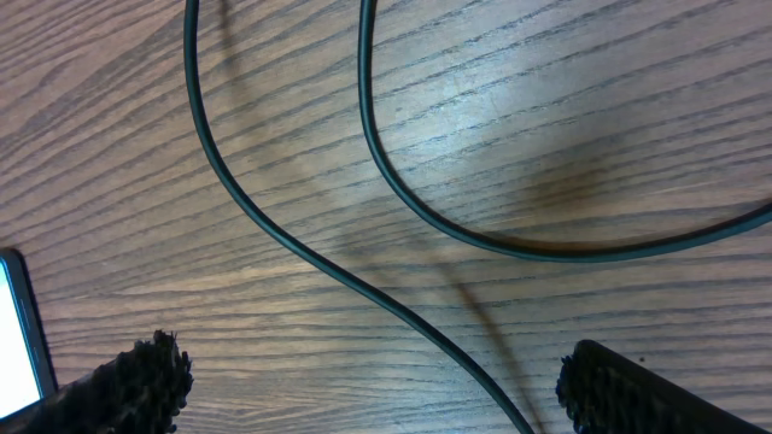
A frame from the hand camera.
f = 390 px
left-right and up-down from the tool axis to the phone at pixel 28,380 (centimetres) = 21 to the left, 11 down
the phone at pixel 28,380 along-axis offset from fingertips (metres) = 0.10
